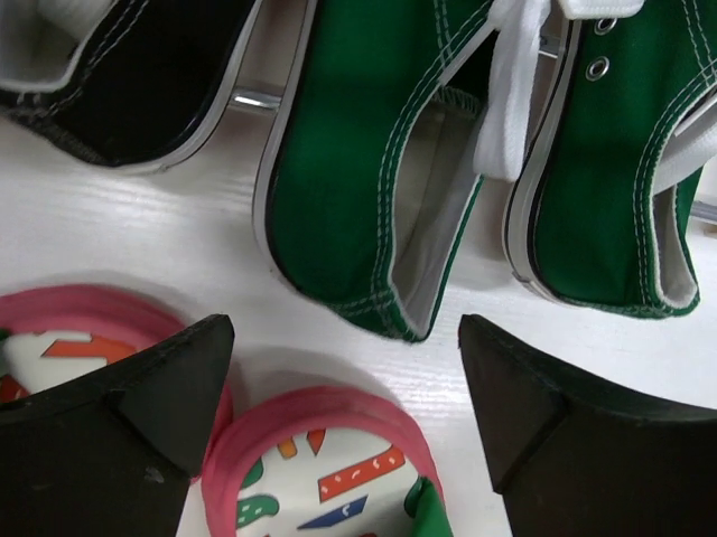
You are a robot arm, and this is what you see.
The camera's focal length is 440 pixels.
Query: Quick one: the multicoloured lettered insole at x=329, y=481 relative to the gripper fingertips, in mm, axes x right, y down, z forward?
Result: -8, 72, 36
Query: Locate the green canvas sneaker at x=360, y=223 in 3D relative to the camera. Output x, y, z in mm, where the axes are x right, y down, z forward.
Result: 0, -16, 134
